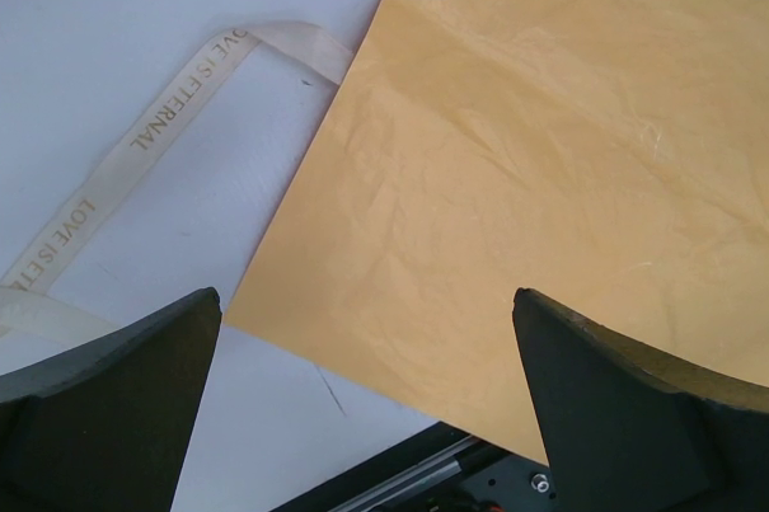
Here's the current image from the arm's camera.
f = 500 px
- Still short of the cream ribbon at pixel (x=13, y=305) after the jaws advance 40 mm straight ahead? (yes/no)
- Yes
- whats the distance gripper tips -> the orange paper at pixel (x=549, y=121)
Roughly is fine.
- 26 cm
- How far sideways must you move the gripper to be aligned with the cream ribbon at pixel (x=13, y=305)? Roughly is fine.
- 23 cm to the left
